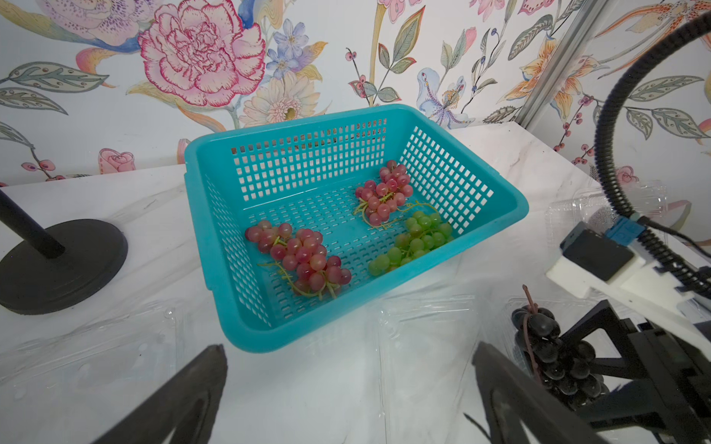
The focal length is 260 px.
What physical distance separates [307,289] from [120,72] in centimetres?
35.4

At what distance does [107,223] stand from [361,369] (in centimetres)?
35.0

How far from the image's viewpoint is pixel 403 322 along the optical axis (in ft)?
1.006

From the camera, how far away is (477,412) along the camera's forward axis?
25.9cm

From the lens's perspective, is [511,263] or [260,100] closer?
[511,263]

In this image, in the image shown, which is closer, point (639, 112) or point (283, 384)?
point (283, 384)

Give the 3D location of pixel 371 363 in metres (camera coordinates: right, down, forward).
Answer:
(0.016, 0.140, 0.274)

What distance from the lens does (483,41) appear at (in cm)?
50.5

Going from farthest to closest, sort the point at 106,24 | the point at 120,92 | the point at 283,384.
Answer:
the point at 120,92 → the point at 106,24 → the point at 283,384

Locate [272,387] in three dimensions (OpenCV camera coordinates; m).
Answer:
(-0.080, 0.149, 0.249)

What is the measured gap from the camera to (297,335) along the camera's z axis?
0.183 meters

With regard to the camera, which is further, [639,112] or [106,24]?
[639,112]

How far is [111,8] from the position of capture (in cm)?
27.9

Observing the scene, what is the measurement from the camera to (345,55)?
1.365 feet

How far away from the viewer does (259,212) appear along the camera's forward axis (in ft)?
1.232

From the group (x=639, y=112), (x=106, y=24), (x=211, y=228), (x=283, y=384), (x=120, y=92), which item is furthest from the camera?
(x=639, y=112)

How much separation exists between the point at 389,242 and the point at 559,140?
59.7 cm

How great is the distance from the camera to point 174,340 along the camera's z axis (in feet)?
0.857

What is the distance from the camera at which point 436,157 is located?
397mm

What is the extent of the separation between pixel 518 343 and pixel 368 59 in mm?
439

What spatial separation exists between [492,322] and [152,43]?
53.5 centimetres

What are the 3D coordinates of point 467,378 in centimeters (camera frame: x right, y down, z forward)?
(11.8, 15.5, 27.8)

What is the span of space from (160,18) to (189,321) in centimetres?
33.7
